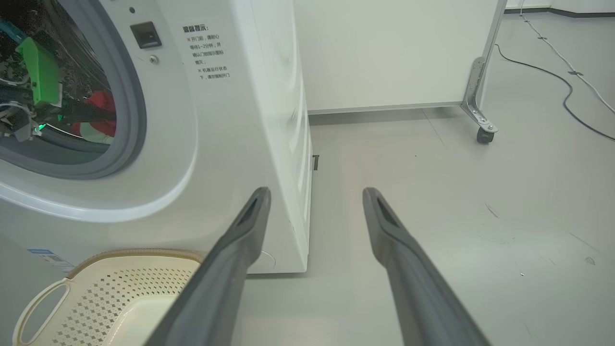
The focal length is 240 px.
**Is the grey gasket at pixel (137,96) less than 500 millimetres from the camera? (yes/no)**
Yes.

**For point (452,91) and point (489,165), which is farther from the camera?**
Point (452,91).

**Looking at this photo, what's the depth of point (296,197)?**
382 millimetres.

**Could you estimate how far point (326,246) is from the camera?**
514 millimetres.

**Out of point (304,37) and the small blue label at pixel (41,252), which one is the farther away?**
Point (304,37).

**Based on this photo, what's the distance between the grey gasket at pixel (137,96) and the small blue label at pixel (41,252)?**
454 millimetres.

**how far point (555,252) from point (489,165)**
274 millimetres.

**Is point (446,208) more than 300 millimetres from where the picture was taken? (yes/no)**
Yes.

